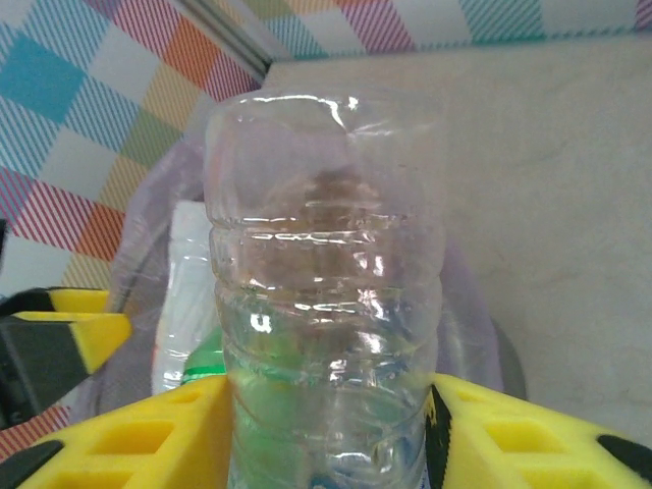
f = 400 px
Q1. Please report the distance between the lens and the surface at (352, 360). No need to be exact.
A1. approximately 8 cm

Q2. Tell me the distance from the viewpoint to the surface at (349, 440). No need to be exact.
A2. approximately 8 cm

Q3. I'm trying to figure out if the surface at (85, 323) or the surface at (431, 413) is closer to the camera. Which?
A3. the surface at (431, 413)

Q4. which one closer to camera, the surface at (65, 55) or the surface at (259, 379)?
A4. the surface at (259, 379)

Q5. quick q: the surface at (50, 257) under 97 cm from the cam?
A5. yep

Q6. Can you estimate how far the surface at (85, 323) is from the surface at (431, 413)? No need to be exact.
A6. approximately 23 cm

